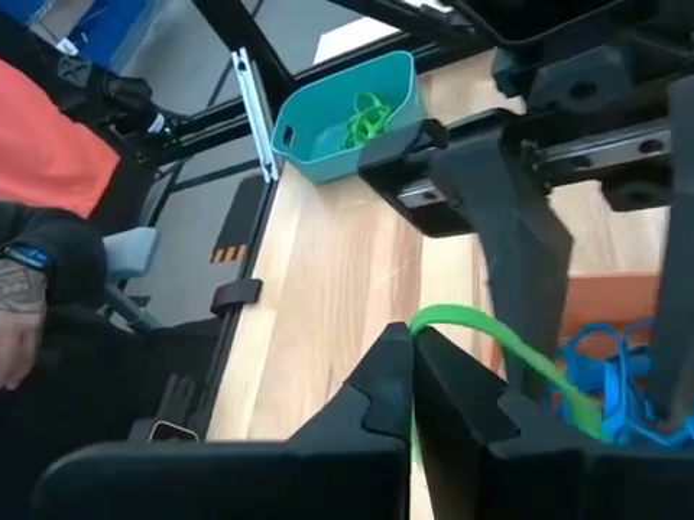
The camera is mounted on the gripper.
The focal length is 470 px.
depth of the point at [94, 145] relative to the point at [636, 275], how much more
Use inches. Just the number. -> 80.5
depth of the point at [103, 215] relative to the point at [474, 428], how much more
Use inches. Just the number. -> 84.0
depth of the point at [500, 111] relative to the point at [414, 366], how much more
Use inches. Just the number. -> 2.6
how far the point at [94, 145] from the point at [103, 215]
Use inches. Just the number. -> 14.2
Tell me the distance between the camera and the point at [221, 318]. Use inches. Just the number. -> 18.8
